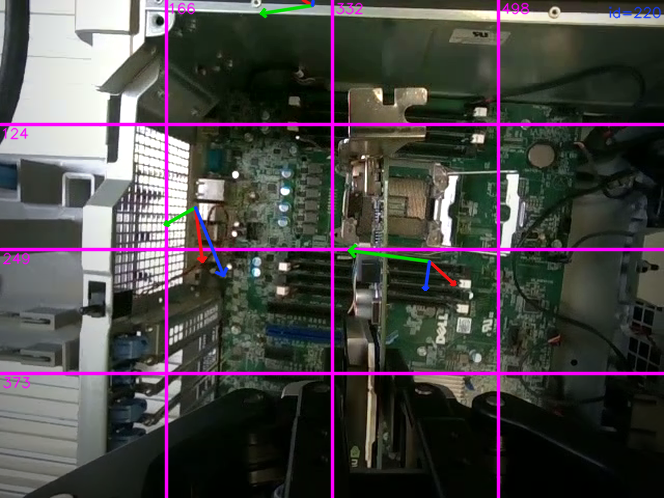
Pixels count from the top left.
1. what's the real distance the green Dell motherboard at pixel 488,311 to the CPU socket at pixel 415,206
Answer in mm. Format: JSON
{"value_mm": 106}
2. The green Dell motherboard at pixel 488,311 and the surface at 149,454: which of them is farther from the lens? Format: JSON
{"value": "green Dell motherboard at pixel 488,311"}
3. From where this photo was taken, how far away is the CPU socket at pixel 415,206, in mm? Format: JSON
{"value_mm": 337}
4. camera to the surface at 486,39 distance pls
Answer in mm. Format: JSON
{"value_mm": 226}
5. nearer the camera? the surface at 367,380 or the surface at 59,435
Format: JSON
{"value": "surface at 367,380"}
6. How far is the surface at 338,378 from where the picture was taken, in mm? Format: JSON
{"value_mm": 127}
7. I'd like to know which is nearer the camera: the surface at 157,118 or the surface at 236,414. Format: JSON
{"value": "surface at 236,414"}
